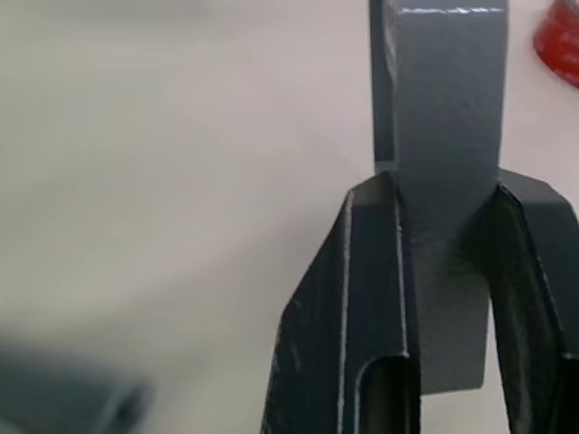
Could you figure out which of pixel (537, 78) and the lid at (438, 95) is farther away?

pixel (537, 78)

How far does pixel (371, 200) lie from the point of view of this shot in inches?

3.2

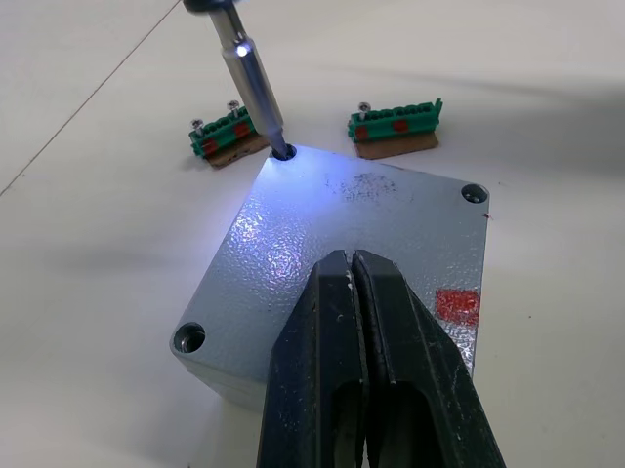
Could you figure out which of pixel (440, 126) and the lid at (363, 225) is farther away?

pixel (440, 126)

How far does pixel (372, 126) lie from the point of view of this shot in inches?

7.6

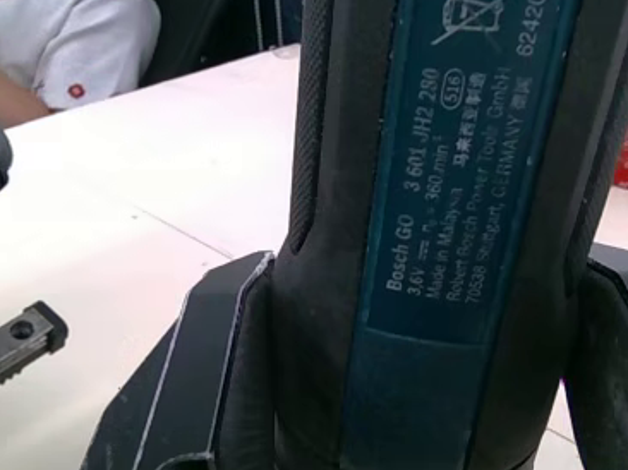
Could you figure out which of pixel (21, 11) and the dark blue barrel at (479, 167) is farther away?

pixel (21, 11)

How far does pixel (397, 270) lie from the point of view of this shot in inches?

2.7

